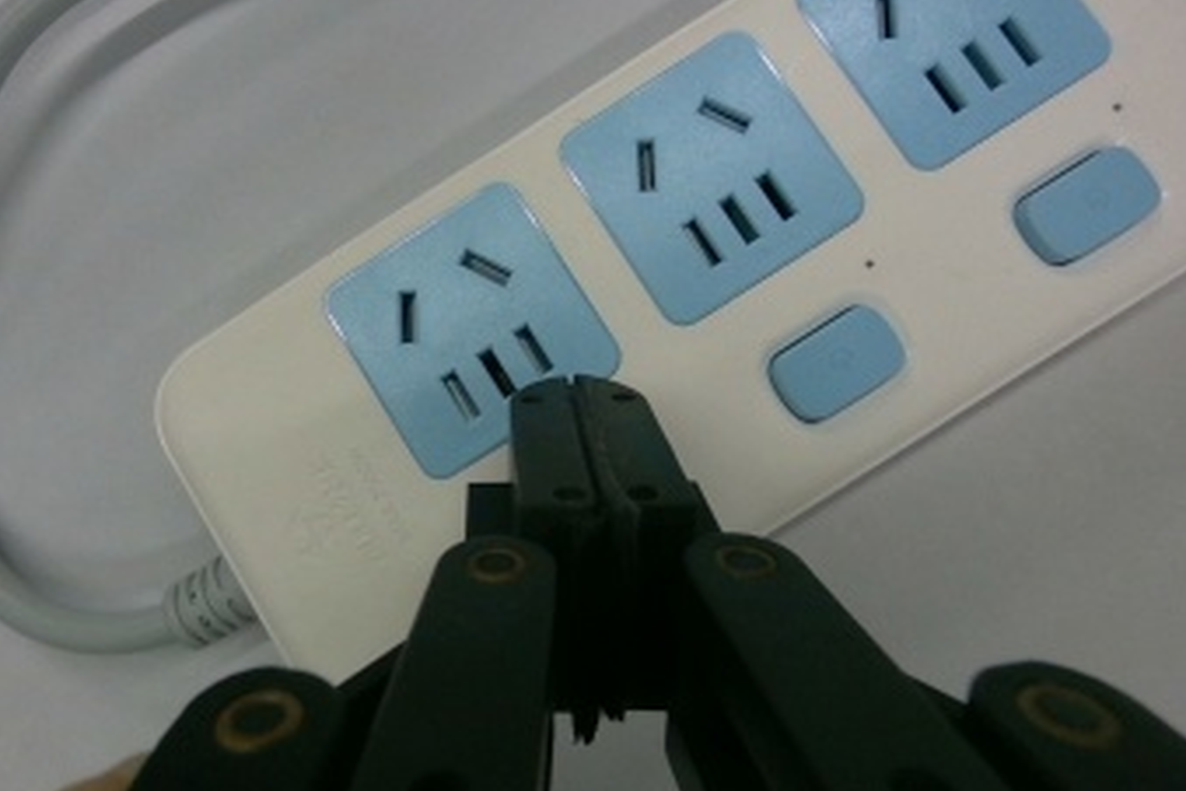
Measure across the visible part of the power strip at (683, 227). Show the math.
True size ≈ 7.0 cm
Endpoints: (594, 86), (846, 486)
Apparent size = √((846 - 594)² + (486 - 86)²) = 473 px
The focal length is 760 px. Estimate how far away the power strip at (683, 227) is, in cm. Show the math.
Depth = focal length × true size / apparent size = 760 × 7.0 / 473 = 11.2 cm
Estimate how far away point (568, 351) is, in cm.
11.2
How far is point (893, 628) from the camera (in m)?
0.136
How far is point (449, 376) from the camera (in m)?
0.113
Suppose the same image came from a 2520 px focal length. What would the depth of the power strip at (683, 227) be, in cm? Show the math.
Depth = focal length × true size / apparent size = 2520 × 7.0 / 473 = 37.3 cm
